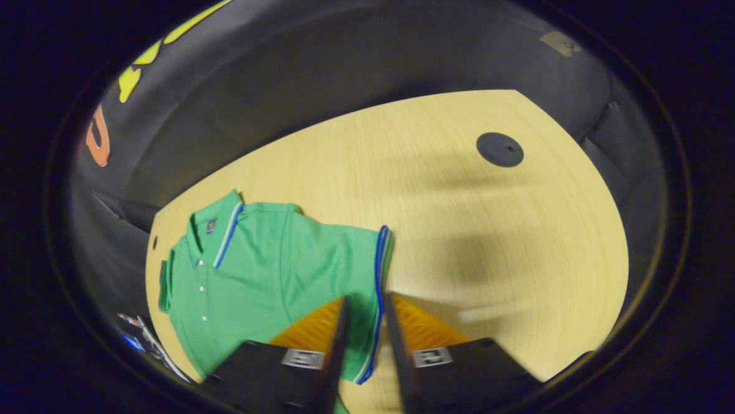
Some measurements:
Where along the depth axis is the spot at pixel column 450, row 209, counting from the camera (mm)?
154 mm
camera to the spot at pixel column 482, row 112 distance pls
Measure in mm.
195 mm
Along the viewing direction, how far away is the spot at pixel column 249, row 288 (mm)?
167 mm
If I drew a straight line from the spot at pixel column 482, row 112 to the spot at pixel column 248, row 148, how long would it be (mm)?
385 mm
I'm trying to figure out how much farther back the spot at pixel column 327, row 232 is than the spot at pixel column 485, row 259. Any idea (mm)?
54 mm
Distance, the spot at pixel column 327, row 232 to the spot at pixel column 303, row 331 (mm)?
108 mm
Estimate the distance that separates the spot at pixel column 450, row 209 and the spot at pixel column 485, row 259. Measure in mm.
54 mm
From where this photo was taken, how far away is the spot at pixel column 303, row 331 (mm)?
84 mm
